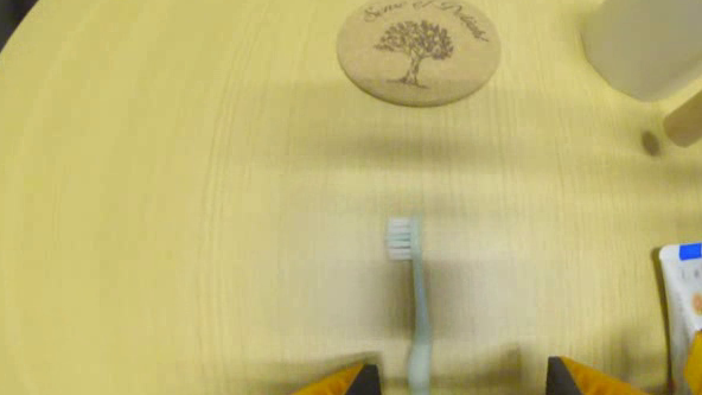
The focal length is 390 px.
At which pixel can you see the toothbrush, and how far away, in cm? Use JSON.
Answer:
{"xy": [419, 368], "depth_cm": 14.1}

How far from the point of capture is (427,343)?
145 millimetres

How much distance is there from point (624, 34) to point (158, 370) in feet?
1.03

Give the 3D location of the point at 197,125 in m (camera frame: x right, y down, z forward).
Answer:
(-0.085, -0.043, 0.191)

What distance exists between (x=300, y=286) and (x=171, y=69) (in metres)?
0.17

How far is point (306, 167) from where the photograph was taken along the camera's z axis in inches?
7.00

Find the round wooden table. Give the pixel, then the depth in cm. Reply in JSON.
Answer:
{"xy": [176, 250], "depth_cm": 17.4}

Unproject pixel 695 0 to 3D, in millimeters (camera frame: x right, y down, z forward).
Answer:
(139, -106, 92)

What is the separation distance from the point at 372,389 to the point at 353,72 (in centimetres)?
16.4

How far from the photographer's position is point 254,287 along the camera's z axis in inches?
6.50

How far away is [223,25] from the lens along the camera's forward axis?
0.21 m

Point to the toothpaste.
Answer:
(693, 310)

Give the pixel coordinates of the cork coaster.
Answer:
[417, 48]

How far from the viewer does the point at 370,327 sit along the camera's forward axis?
0.15m

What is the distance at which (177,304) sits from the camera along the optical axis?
0.546ft

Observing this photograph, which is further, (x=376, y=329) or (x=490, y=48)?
(x=490, y=48)

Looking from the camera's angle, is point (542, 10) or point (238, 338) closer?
point (238, 338)

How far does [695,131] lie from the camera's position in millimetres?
122

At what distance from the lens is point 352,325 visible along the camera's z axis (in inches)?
6.16

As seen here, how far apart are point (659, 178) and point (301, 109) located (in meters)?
0.20

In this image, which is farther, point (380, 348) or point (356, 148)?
point (356, 148)
